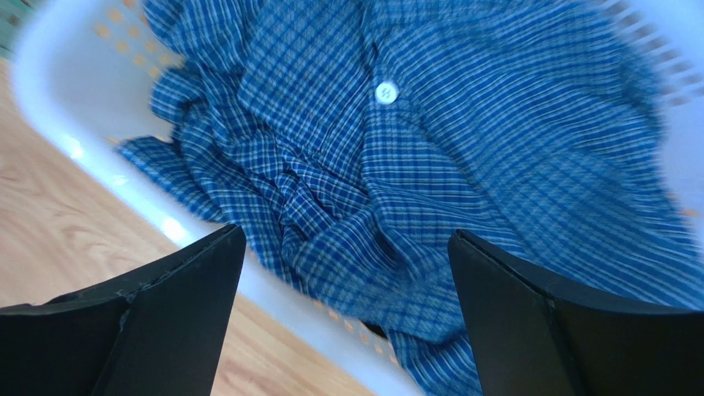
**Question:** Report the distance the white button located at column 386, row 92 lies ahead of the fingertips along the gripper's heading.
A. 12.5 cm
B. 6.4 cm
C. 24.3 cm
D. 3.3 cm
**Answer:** A. 12.5 cm

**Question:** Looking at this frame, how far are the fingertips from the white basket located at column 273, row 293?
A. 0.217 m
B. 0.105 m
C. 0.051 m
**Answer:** C. 0.051 m

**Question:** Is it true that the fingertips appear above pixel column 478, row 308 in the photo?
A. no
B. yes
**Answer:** B. yes

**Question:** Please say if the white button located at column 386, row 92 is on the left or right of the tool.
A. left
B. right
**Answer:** B. right

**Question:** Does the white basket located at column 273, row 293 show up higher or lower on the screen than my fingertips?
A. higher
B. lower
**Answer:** B. lower

